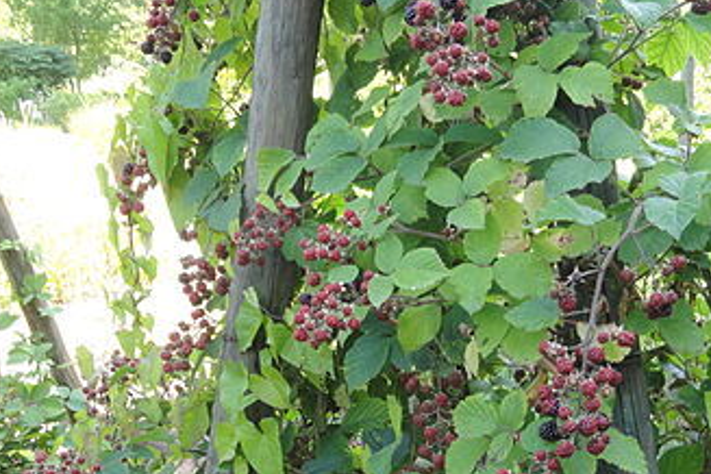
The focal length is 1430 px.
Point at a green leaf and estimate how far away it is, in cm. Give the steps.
Location: (538, 140)
Edges: (501, 144), (579, 140)
Apparent size = sqrt((579 - 501)^2 + (144 - 140)^2) = 78 px
Physical size: about 8.8 cm
Depth = focal length * physical size / apparent size = 1430 * 8.8 / 78 = 161.3 cm
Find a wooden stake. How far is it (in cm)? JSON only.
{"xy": [270, 131], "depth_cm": 194.9}
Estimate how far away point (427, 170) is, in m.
1.69
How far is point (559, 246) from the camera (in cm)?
163.0
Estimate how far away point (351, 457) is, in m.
2.02
